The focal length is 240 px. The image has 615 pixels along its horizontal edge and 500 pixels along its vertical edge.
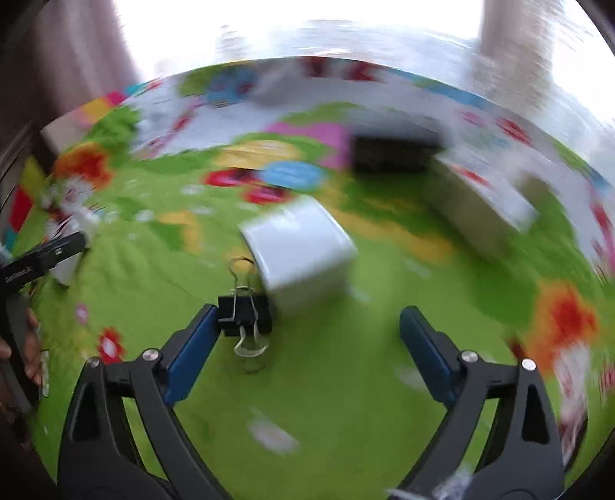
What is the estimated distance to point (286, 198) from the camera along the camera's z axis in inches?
7.49

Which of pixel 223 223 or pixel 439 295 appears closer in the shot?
pixel 439 295

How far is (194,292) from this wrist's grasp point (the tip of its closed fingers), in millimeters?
82

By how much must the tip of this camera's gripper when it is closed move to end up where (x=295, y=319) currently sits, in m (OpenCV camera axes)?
(-0.010, 0.008, 0.001)

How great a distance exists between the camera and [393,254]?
0.497ft

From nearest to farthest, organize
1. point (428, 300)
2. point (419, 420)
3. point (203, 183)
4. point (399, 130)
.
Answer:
point (419, 420) < point (428, 300) < point (399, 130) < point (203, 183)

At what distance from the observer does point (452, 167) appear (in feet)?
0.468

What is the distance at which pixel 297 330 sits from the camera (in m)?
0.127

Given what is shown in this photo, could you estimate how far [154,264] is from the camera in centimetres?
16.0

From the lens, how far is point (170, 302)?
0.140 metres

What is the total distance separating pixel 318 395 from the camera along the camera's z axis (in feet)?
0.340

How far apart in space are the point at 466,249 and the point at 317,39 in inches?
12.94

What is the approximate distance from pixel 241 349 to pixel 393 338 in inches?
3.36

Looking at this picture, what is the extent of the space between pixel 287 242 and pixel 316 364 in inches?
2.65

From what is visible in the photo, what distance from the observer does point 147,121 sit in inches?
11.91

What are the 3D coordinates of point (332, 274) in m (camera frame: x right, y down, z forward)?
(0.011, 0.017, 0.119)

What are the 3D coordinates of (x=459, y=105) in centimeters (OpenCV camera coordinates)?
(18.1, -16.4, 20.9)

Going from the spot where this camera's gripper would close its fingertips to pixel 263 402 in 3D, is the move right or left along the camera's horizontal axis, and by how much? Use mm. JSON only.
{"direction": "left", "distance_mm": 26}

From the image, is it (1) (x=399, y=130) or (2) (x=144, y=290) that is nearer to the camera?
(2) (x=144, y=290)

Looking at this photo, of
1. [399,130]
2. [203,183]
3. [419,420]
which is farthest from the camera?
[203,183]

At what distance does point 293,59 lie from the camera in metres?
0.269

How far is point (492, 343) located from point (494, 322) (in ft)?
0.048

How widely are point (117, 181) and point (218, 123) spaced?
0.175 m

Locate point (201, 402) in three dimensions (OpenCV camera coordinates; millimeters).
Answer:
(-62, 92, 100)

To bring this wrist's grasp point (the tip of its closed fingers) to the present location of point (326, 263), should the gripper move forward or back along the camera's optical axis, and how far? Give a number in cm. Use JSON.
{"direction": "back", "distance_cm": 1.9}

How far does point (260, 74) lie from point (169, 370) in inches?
14.76

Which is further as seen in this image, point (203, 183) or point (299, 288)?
point (203, 183)
